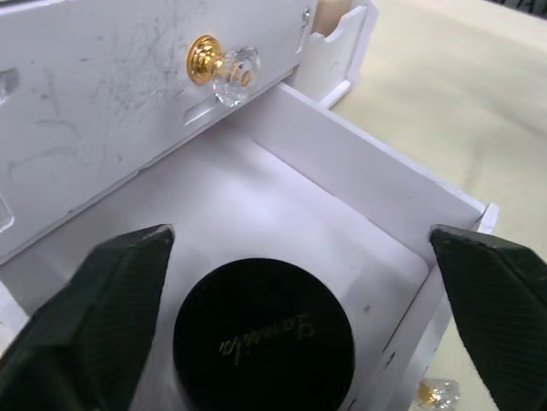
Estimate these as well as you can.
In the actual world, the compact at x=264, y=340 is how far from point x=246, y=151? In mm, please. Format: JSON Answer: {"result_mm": 119}
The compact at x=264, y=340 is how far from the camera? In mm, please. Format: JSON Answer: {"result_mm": 98}
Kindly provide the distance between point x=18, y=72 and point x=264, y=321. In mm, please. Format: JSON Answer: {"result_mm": 83}
